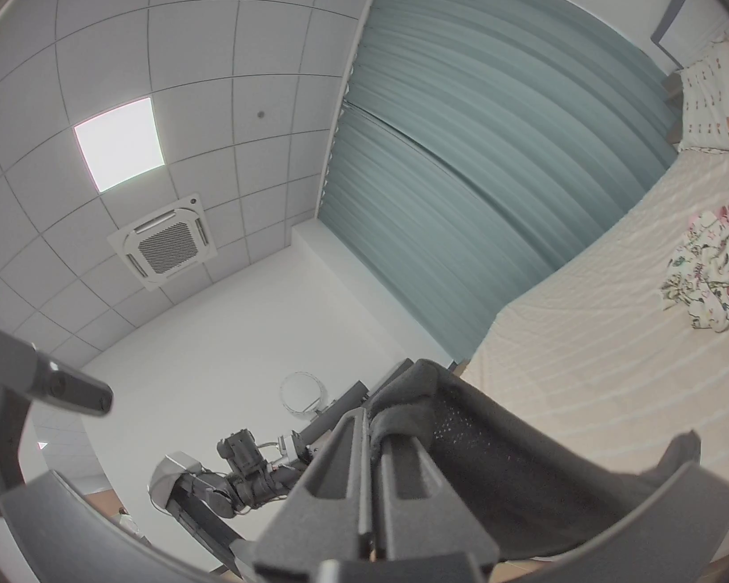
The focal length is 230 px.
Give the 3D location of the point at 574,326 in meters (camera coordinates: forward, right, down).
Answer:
(0.670, 0.790, 0.133)

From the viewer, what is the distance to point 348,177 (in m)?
2.584

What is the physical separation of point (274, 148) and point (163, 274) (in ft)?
6.018

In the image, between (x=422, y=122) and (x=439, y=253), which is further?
(x=439, y=253)

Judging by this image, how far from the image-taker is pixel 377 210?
2.540 meters

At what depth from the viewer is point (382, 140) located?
6.629ft

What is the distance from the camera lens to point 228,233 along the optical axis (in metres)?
2.440

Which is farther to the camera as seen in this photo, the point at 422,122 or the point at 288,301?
the point at 288,301

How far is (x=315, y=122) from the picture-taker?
209.2 cm

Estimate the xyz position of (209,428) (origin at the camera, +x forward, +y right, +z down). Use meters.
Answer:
(2.039, -1.739, 1.533)

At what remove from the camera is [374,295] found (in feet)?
9.790

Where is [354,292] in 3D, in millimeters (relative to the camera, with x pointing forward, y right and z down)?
(2938, -134, 16)

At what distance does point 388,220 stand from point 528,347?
199.1 cm

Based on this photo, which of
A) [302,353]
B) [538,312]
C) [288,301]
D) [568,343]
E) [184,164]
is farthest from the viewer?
[288,301]

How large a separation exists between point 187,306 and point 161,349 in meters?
0.669

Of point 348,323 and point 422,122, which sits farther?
point 348,323

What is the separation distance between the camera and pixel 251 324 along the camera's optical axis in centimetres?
275.4

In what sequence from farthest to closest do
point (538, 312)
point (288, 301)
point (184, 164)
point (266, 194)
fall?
1. point (288, 301)
2. point (266, 194)
3. point (184, 164)
4. point (538, 312)

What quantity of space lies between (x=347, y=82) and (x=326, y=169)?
1.095 m

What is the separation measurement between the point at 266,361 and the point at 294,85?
293.2 centimetres

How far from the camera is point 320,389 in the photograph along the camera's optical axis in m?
2.549

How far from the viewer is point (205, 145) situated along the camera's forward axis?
1498mm

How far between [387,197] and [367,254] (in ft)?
2.878
